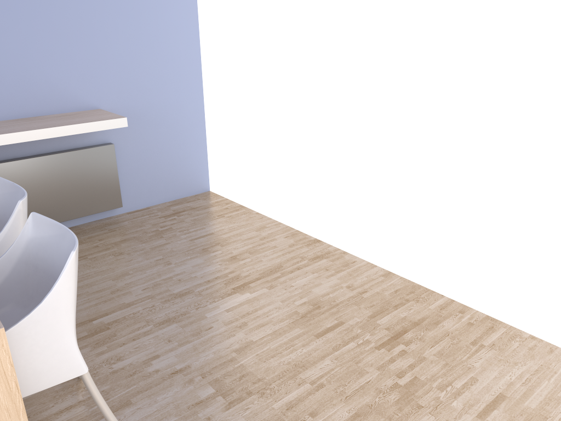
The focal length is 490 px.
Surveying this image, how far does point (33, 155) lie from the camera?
10.9 ft

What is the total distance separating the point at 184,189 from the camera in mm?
4216

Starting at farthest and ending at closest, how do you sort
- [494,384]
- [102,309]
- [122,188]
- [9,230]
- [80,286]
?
[122,188] > [80,286] > [102,309] > [494,384] > [9,230]

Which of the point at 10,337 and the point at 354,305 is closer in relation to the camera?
the point at 10,337

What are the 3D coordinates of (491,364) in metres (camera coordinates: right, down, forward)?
(0.94, 0.68, 2.15)

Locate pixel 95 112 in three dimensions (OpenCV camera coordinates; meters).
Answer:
(-1.30, -0.69, 3.43)

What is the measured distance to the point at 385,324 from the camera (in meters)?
2.44

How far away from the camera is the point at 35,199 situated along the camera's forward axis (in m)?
3.36

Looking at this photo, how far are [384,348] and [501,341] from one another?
563 millimetres

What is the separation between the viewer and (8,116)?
3.18 metres

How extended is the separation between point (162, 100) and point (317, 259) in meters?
1.83

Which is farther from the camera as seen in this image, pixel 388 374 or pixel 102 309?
pixel 102 309

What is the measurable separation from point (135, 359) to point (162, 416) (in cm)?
40

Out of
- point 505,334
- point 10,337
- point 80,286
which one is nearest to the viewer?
point 10,337

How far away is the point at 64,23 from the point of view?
325cm

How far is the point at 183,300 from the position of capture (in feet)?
8.79

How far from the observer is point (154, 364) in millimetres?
2179

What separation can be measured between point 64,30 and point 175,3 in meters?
0.86

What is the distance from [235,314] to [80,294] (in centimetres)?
92

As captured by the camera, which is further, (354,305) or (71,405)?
(354,305)

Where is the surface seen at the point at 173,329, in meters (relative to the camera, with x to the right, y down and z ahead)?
(-0.54, 0.59, 2.43)

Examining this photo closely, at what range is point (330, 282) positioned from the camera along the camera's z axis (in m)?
2.85

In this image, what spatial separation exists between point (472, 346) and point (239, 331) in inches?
43.8
